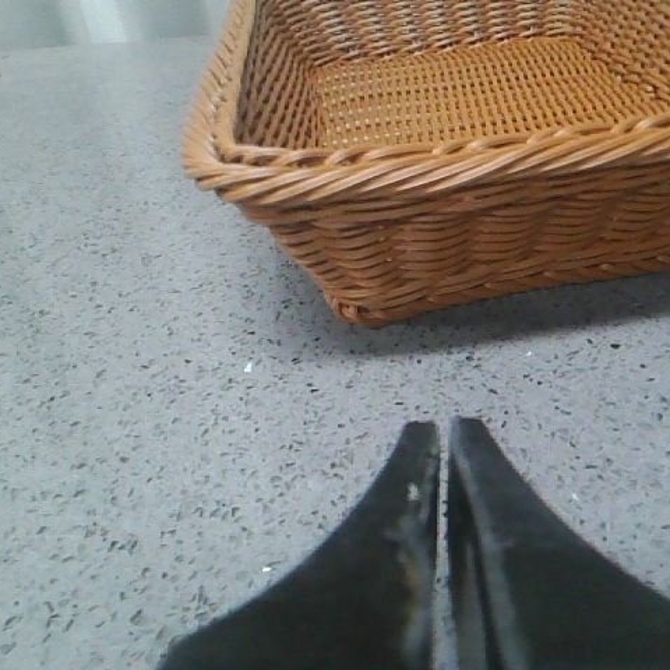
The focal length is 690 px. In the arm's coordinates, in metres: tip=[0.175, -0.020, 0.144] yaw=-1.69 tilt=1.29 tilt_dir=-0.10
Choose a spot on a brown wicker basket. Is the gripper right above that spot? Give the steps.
Brown wicker basket: pixel (549, 210)
Where the gripper would land: (438, 630)
Gap right in the picture ≈ 0.032 m
Gap up in the picture ≈ 0.097 m
Picture right, in the arm's axes = (cos(yaw), sin(yaw)) = (cos(-1.69), sin(-1.69)) = (-0.119, -0.993)
Picture up, in the arm's axes = (-sin(yaw), cos(yaw)) = (0.993, -0.119)
Move = gap right × picture right + gap up × picture up = 0.032 × (-0.119, -0.993) + 0.097 × (0.993, -0.119) = (0.093, -0.043) m
Target = tip + move = (0.175, -0.020) + (0.093, -0.043) = (0.268, -0.063) m
Distance to move = √(0.093² + (-0.043)²) = 0.102 m
Lined up (within 0.02 m)? 0.102 ≥ 0.02, so no
